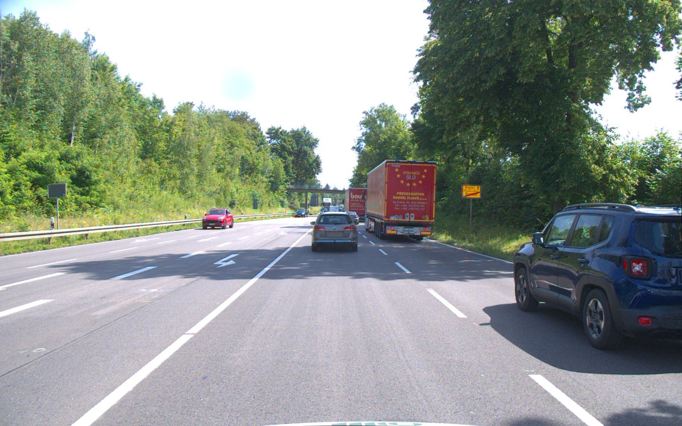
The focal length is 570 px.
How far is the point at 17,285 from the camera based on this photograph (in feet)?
40.9

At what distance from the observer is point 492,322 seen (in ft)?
26.7

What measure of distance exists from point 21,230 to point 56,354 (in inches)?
1005

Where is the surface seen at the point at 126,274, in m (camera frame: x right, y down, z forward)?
(-5.52, 1.55, 14.36)

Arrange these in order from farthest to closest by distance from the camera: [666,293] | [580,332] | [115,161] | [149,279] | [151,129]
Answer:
[151,129]
[115,161]
[149,279]
[580,332]
[666,293]

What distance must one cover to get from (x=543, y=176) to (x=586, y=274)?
16202 millimetres

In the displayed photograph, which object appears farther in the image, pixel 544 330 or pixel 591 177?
pixel 591 177

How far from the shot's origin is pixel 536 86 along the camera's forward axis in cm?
2151

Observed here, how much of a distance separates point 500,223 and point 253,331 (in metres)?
30.4

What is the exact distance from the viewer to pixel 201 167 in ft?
257

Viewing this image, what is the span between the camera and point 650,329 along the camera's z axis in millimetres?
5708

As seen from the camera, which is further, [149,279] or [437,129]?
[437,129]

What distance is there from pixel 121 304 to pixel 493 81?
15.7 metres

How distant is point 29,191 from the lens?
1307 inches

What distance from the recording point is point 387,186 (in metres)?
28.4

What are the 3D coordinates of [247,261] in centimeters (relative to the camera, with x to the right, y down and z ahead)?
(-306, 151, 1763)

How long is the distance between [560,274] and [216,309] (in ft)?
16.9

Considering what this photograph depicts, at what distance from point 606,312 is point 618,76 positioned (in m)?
19.8

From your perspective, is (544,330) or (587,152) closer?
(544,330)

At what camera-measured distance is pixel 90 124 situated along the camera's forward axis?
49480 millimetres

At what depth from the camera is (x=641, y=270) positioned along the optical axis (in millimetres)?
5932

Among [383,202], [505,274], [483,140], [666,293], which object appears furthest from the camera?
[383,202]

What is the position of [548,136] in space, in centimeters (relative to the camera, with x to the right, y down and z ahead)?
(778, -267, 2216)
